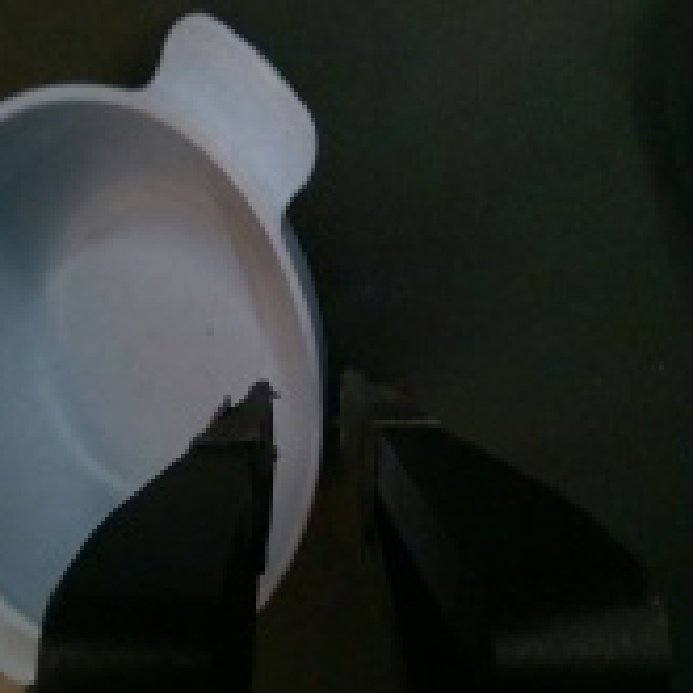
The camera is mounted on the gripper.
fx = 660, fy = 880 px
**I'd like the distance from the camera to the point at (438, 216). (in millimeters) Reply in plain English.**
By my estimate, the point at (438, 216) is 209 mm from the camera.

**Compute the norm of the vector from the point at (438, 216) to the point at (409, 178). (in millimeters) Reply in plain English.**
Straight-line distance, the point at (438, 216) to the point at (409, 178): 13 mm.

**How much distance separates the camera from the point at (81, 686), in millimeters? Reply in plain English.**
By my estimate, the point at (81, 686) is 69 mm from the camera.

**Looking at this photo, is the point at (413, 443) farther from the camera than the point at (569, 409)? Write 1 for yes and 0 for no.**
0

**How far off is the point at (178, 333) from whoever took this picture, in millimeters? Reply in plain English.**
The point at (178, 333) has a depth from the camera of 214 mm.

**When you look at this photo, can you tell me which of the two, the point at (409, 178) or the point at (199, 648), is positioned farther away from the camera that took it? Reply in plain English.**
Of the point at (409, 178) and the point at (199, 648), the camera is farther from the point at (409, 178).

